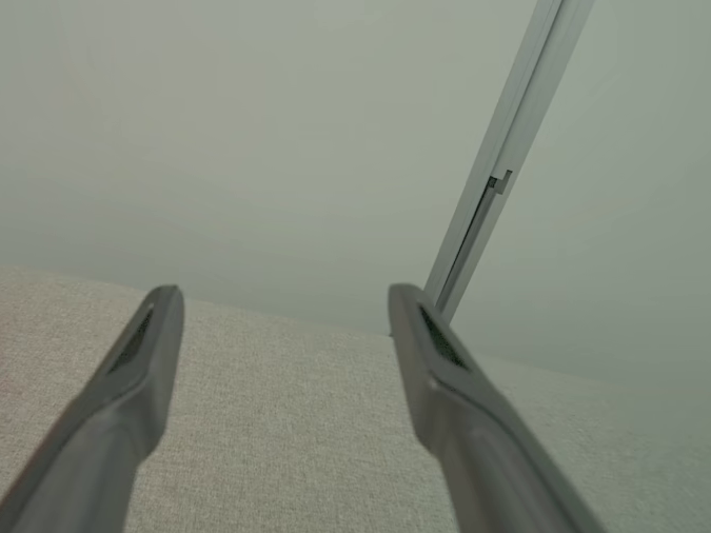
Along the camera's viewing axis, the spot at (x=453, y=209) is 73.0 centimeters out.
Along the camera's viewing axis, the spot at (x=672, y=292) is 84.3 centimeters out.
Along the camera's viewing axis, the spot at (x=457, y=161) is 70.1 centimeters out.
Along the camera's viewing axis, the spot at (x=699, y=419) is 53.0 centimeters out.
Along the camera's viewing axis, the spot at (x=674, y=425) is 49.6 centimeters out.
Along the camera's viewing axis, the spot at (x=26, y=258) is 64.7 centimeters out.
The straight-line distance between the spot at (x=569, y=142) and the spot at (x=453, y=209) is 17.5 centimeters.
